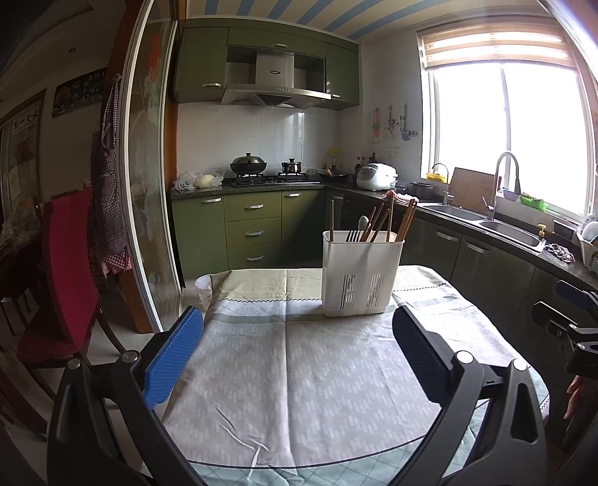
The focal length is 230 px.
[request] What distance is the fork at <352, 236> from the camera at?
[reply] ~43.2 cm
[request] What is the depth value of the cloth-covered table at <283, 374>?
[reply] ~30.2 cm
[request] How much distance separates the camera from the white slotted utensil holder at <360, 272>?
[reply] ~39.5 cm
